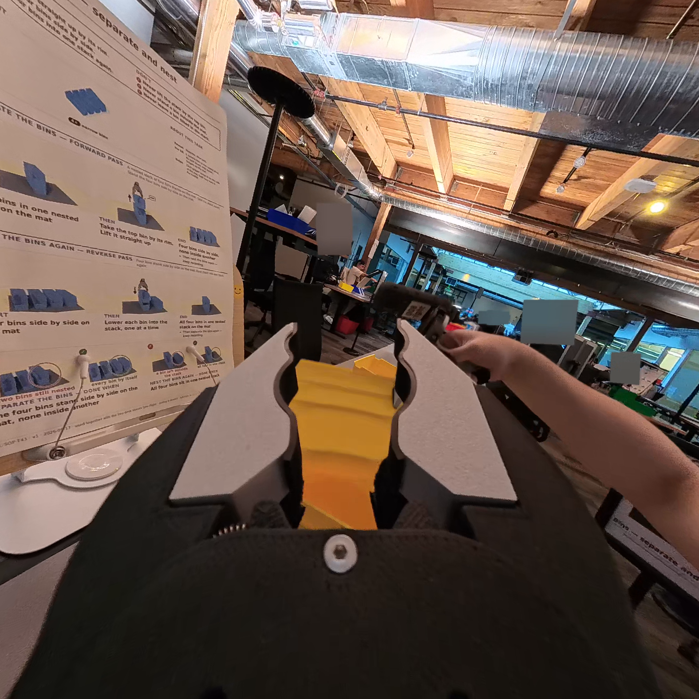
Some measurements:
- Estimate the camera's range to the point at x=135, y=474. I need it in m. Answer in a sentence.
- In this image, the depth of the point at x=135, y=474 is roughly 0.07 meters.
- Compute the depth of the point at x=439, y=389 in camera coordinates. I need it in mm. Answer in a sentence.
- The point at x=439, y=389 has a depth from the camera of 91 millimeters.
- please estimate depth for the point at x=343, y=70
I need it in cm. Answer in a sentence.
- From where the picture was taken, the point at x=343, y=70 is about 252 centimeters away.
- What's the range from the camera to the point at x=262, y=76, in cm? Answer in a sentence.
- In this image, the depth of the point at x=262, y=76 is roughly 163 centimeters.
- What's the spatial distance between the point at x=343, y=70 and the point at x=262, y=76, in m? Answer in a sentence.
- The distance from the point at x=343, y=70 to the point at x=262, y=76 is 1.32 meters.
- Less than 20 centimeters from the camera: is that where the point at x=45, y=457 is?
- no
